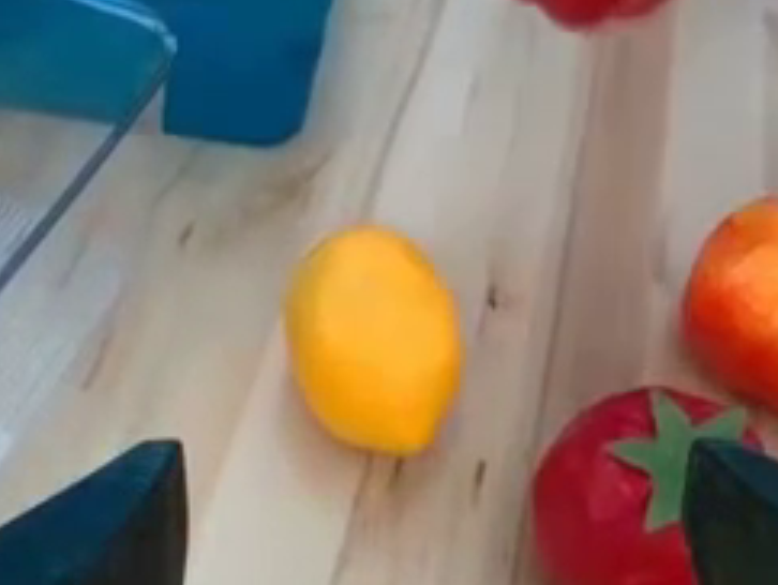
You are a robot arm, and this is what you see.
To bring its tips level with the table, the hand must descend 20.2 centimeters.
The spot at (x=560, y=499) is 4.0 centimeters above the table.
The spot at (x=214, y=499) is 0.0 centimeters above the table.
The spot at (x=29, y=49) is 3.7 centimeters above the table.
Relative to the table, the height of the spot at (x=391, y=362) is 4.3 centimeters.
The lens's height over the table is 29.9 centimeters.
